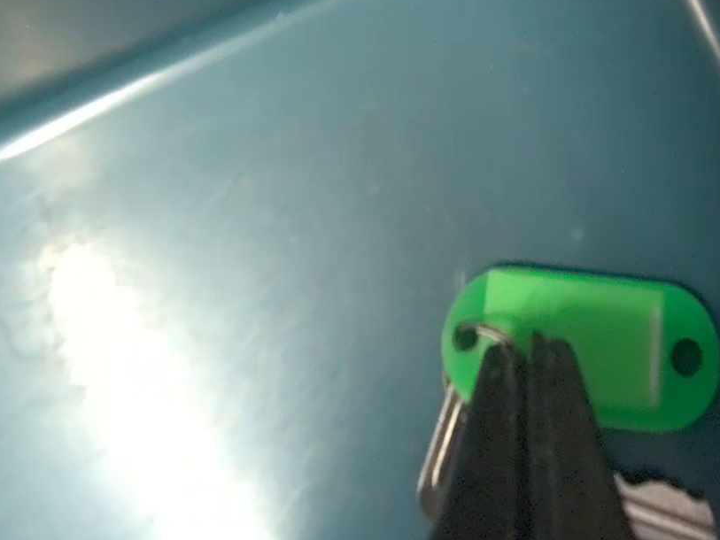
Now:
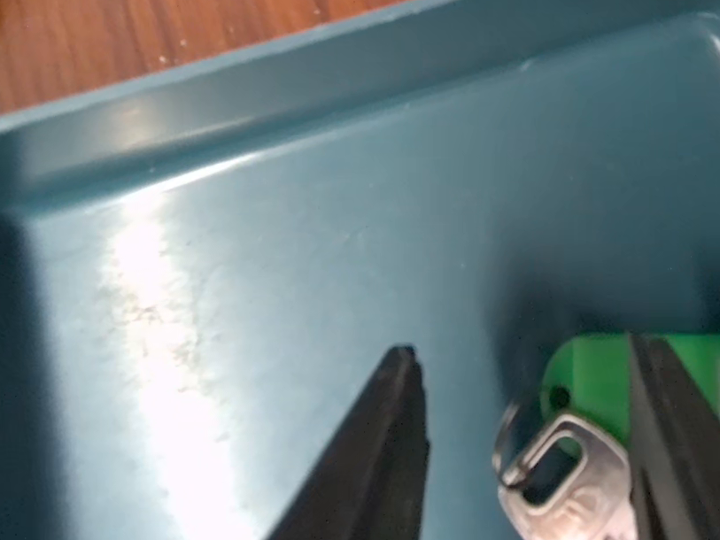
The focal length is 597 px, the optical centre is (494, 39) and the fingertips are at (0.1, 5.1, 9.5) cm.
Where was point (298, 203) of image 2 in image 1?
[158, 155]
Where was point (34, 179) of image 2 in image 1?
out of view
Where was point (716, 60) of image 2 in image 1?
out of view
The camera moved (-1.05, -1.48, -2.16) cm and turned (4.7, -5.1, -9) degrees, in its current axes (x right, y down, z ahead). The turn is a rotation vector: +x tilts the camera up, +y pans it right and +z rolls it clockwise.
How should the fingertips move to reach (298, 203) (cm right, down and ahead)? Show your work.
Same point in image 1: (158, 155)
Lens distortion: small
With the camera's turn undone = (158, 155) rotated by (-4.7, 5.1, 9) degrees = (203, 151)
Parallax in x = 203 - 298 = -95 px
Pixels from centre = 203 - 494 = -291 px
Depth = (focal length * move right - pixels from centre * move ahead) / parallax = (597 * (-1.05) - (-291) * (-2.16)) / (-95) = (-626.85 - 628.56) / (-95) = -1255.41 / (-95) = 13.2 cm
Right of the camera: about -4.4 cm
Down from the camera: about 3.4 cm
Offset = (right, down, depth) - fingertips = (-4.4, 3.4, 13.2) - (0.1, 5.1, 9.5) = (-4.5, -1.7, 3.7) cm
Between the fingers? no
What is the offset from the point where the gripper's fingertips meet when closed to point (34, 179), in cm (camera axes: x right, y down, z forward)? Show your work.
Same point in image 1: out of view, so can't triangulate
Depth: about 11.4 cm
Right of the camera: about -8.8 cm
Down from the camera: about 2.5 cm
Offset = (right, down, depth) - fingertips = (-8.8, 2.5, 11.4) - (0.1, 5.1, 9.5) = (-8.9, -2.6, 1.9) cm
Between the fingers? no
